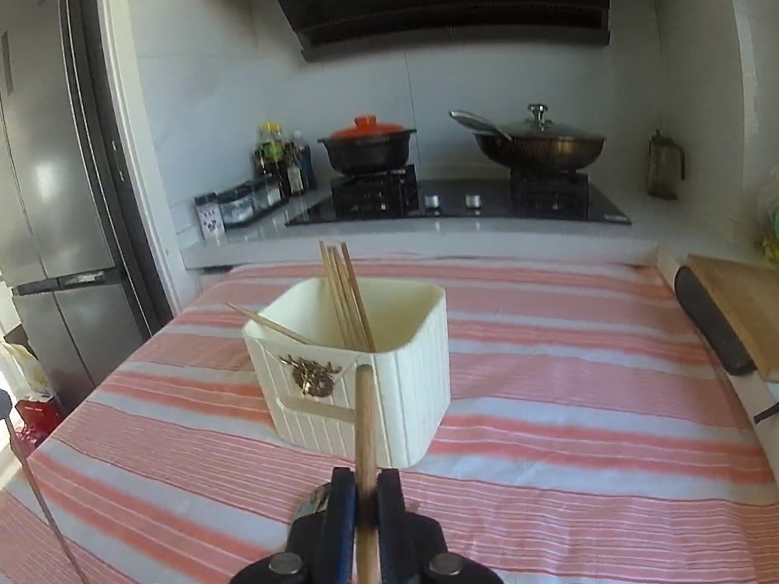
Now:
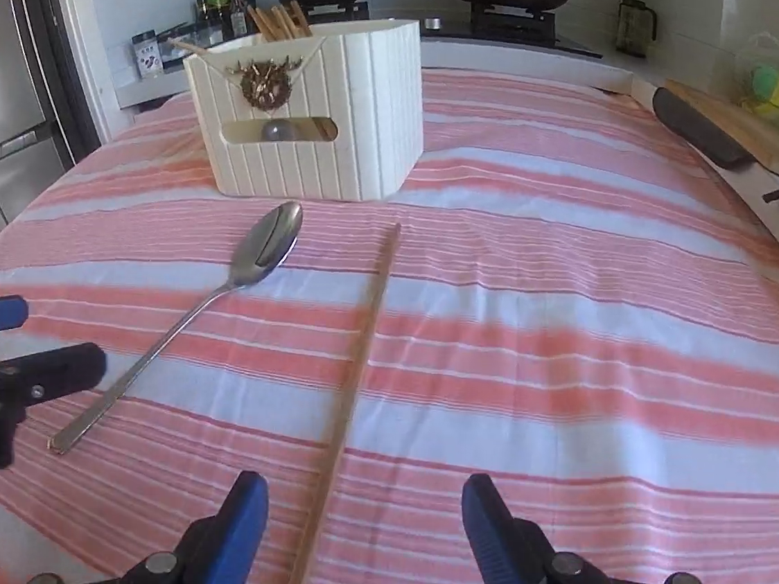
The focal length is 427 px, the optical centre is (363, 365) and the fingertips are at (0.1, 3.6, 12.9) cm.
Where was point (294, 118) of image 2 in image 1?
[337, 406]
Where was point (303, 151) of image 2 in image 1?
[345, 428]
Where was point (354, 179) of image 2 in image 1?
[385, 451]
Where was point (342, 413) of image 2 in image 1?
out of view
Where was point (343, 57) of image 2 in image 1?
[374, 373]
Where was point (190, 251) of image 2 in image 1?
[251, 500]
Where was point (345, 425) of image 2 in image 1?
out of view
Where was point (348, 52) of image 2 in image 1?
[378, 369]
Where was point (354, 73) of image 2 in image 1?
[384, 385]
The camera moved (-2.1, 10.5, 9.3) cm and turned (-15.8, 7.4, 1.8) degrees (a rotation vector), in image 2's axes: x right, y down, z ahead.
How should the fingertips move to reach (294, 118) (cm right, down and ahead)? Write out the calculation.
Same point in image 1: (337, 406)
Lens distortion: too large to triangulate
Depth ≈ 25.1 cm
Right of the camera ≈ -4.6 cm
Down from the camera ≈ -16.7 cm
From the fingertips = (right, down, depth) − fingertips = (-4.6, -16.7, 25.1) − (0.1, 3.6, 12.9) = (-4.7, -20.3, 12.2) cm
Between the fingers? no
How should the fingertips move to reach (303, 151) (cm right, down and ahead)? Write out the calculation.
Same point in image 1: (345, 428)
Lens distortion: too large to triangulate
Depth ≈ 27.0 cm
Right of the camera ≈ -4.1 cm
Down from the camera ≈ -15.0 cm
From the fingertips = (right, down, depth) − fingertips = (-4.1, -15.0, 27.0) − (0.1, 3.6, 12.9) = (-4.2, -18.6, 14.1) cm
Between the fingers? no
